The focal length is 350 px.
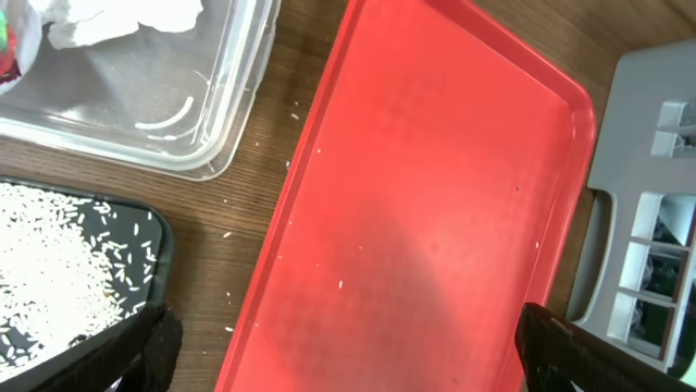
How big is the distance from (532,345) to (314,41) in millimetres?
244

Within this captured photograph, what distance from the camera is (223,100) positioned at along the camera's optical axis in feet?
0.771

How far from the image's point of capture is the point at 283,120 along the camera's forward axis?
25.8 cm

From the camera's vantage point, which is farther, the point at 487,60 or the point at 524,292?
the point at 524,292

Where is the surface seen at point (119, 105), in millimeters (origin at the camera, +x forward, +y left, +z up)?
(214, 141, 56)

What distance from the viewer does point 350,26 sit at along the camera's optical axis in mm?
271

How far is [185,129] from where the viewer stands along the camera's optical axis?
0.750 ft

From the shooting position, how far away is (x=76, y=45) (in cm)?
19.8

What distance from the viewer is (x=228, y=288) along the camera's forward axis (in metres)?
0.252

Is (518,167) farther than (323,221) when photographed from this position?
Yes

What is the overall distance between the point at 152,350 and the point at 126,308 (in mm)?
175

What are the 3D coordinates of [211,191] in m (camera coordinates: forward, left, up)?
(0.243, 0.095, 0.004)

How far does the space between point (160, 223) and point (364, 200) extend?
14.8 cm

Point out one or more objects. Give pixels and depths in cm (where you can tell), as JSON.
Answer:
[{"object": "clear tub", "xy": [218, 109]}, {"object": "red tray", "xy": [436, 218], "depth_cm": 31.6}]

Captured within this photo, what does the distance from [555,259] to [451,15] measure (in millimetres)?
264

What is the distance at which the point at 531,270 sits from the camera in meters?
0.369

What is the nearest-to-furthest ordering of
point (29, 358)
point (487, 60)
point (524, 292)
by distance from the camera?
point (29, 358) < point (487, 60) < point (524, 292)

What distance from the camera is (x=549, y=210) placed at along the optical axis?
0.372 meters
